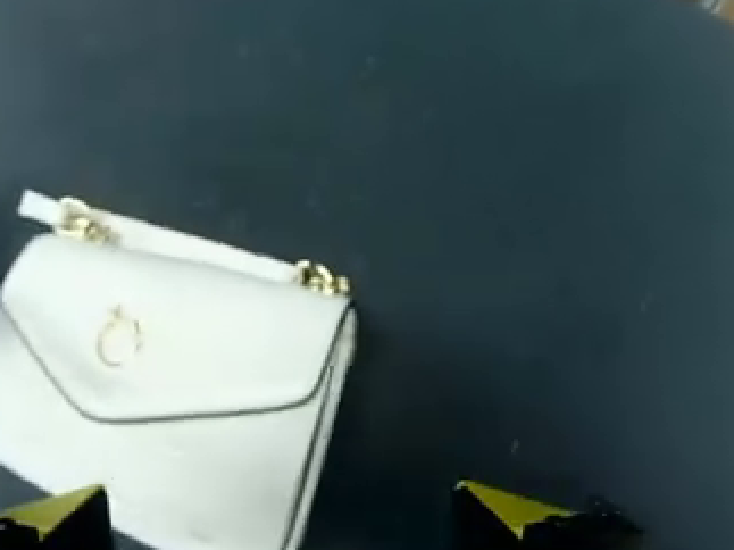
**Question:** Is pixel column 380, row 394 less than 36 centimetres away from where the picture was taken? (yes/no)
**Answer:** yes

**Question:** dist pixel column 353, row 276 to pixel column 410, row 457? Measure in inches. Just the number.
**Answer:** 3.9

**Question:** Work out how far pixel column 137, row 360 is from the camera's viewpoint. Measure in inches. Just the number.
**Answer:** 7.8

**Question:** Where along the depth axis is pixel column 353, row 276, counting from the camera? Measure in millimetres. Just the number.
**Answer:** 261

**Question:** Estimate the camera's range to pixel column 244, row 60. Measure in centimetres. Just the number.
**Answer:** 32.3

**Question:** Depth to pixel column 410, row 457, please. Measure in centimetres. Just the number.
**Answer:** 22.7

